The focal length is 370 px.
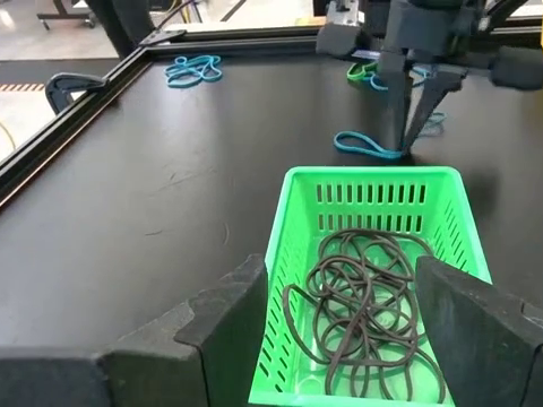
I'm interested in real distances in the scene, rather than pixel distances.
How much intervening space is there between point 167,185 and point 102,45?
3.720 m

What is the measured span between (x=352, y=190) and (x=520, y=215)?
0.135m

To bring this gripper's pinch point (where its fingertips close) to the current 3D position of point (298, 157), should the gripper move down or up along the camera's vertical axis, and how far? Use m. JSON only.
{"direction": "up", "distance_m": 0.065}

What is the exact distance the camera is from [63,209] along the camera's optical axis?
35.7 cm

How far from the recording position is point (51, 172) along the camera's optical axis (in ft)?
1.344

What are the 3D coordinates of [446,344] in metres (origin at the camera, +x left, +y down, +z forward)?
(-0.040, 0.032, 0.080)

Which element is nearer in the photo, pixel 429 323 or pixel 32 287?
pixel 429 323

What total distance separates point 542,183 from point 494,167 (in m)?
0.039

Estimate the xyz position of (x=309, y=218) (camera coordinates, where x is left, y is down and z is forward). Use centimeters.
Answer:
(-2.8, 1.1, 26.7)

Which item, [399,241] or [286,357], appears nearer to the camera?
[286,357]

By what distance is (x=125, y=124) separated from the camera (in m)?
0.469

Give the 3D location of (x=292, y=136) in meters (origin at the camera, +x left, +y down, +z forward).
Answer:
(-0.023, -0.072, 0.393)

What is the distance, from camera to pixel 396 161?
335 mm

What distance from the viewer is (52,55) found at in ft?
11.394

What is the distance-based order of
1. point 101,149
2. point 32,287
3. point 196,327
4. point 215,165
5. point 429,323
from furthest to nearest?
point 101,149 > point 215,165 > point 32,287 > point 429,323 > point 196,327

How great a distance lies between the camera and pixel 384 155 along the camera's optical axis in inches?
13.34

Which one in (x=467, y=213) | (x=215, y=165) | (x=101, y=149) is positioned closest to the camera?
(x=467, y=213)

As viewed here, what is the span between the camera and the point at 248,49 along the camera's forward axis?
58.1 centimetres

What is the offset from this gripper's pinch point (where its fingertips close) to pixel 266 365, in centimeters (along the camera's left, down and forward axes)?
(2.4, 5.7, 6.6)

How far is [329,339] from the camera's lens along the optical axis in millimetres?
213

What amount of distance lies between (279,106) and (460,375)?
40.2 cm

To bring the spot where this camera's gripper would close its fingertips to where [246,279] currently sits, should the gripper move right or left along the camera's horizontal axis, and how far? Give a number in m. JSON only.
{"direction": "left", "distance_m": 0.027}

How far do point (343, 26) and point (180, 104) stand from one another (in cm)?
25.4

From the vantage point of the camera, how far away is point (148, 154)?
0.409m

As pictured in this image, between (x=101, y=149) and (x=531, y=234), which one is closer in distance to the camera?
(x=531, y=234)

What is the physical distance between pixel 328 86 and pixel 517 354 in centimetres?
44.6

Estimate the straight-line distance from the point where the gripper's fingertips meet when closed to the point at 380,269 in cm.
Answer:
13.5
